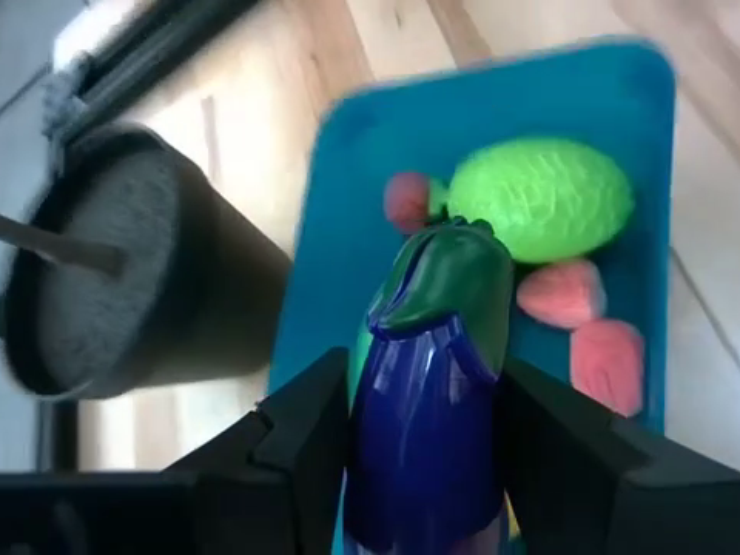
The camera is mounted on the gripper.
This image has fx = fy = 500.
From the lens, the black plant pot @ 122,264 is about 217 mm away.
The distance from the camera to the blue-teal tupperware @ 336,216 is 233 mm.
The estimated depth of the green cap @ 455,285 from the camera is 88 mm.
From the look of it, point 709,57 is 214 mm from the camera.
Ranking point 413,142 and point 296,389 by depth, the farther comes out as point 413,142.
The extra depth of point 372,272 over point 642,63 is 73 mm.
Point 447,176 is at a depth of 236 mm.
